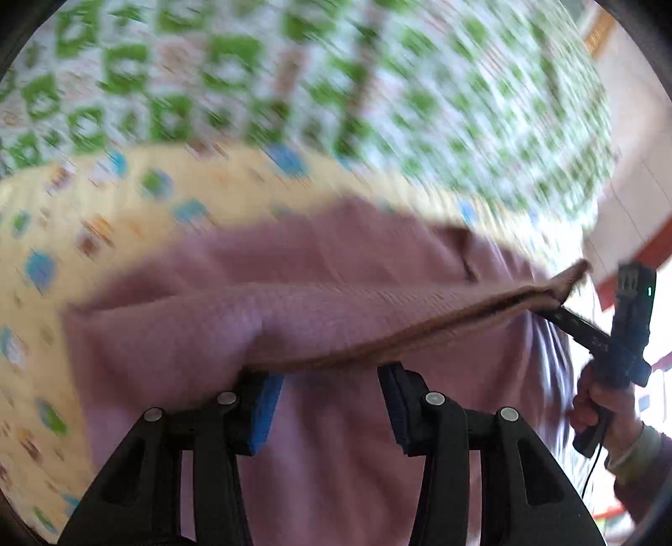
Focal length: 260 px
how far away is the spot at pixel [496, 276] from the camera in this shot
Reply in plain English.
9.3 inches from the camera.

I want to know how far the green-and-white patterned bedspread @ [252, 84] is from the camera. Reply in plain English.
Depth: 5.6 inches.

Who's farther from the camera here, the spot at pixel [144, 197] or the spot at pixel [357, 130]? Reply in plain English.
Farther: the spot at pixel [357, 130]

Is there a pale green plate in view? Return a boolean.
False

